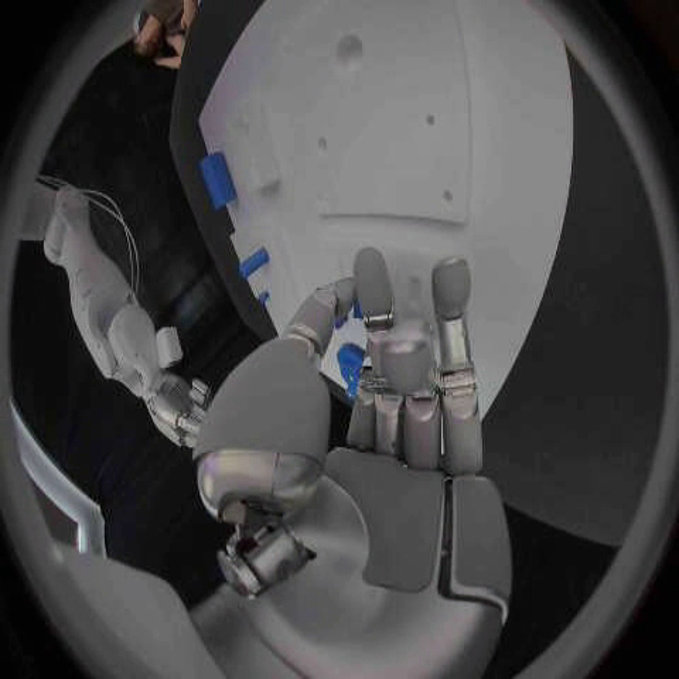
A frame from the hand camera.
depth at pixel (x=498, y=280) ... 8.7 centimetres
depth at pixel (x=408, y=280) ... 12.0 centimetres
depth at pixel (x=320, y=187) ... 12.4 centimetres
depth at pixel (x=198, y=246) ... 85.7 centimetres
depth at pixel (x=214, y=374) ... 116.2 centimetres
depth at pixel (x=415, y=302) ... 12.4 centimetres
